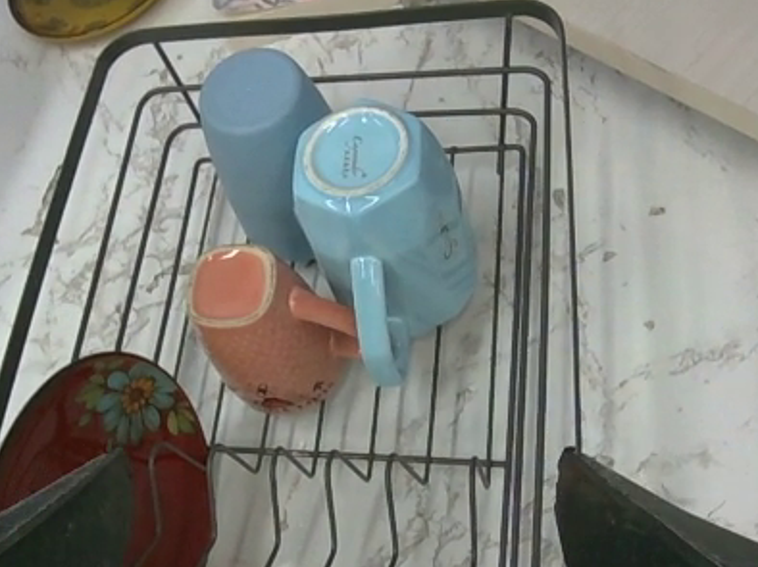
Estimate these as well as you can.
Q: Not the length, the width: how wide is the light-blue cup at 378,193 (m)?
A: 0.071 meters
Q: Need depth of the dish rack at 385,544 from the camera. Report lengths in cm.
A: 39.4 centimeters
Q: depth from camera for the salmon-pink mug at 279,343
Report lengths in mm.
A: 352 millimeters
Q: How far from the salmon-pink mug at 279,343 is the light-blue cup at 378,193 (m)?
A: 0.084 meters
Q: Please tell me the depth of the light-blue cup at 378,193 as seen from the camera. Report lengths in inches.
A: 12.5 inches
